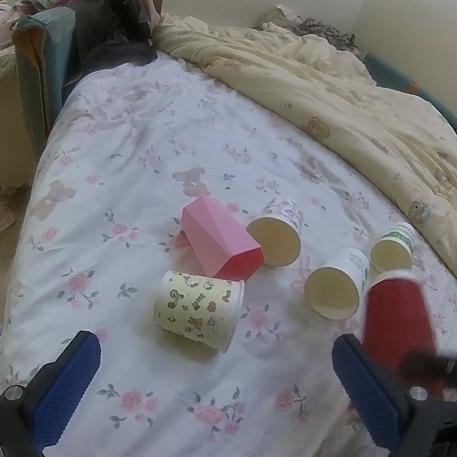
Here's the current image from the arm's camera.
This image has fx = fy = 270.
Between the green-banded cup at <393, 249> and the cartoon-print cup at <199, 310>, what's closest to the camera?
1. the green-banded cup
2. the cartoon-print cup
2. the cartoon-print cup
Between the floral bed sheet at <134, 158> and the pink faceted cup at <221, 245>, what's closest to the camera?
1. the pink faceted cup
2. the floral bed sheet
1. the pink faceted cup
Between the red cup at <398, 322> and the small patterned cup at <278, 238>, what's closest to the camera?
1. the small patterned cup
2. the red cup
2. the red cup
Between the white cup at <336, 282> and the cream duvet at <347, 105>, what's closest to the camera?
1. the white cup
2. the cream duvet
1. the white cup
